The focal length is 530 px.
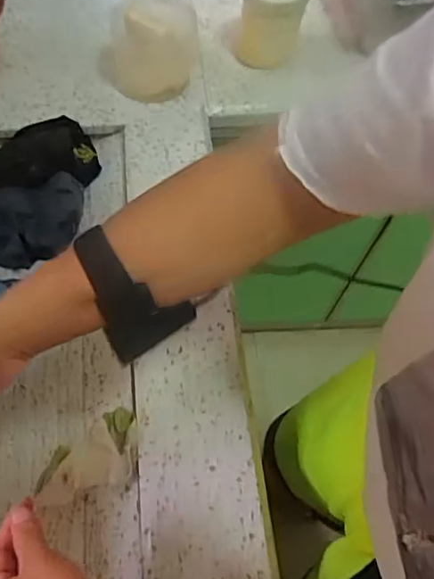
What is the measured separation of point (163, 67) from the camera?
76.3 centimetres

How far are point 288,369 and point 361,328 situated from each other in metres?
0.233

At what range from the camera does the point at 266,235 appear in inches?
14.23

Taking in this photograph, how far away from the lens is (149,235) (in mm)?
338

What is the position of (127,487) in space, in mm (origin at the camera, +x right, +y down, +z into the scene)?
(-89, 193, 499)

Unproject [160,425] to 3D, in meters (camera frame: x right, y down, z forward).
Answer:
(-0.058, 0.134, 0.513)

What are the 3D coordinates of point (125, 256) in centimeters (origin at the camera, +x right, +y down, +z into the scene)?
(-6.1, -2.0, 34.0)

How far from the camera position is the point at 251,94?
0.787m

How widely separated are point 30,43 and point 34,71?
6.6 centimetres

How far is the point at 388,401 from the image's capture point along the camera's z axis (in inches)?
12.53

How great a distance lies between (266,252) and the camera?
370 millimetres

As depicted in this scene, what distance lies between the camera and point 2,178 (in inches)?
25.12

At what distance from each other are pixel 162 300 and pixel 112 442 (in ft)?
0.728

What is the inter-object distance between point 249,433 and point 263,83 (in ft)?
1.677

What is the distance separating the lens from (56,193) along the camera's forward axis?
0.620 metres

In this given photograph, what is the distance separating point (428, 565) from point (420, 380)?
89mm

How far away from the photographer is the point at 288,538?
0.902 meters

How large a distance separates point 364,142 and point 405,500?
0.619ft
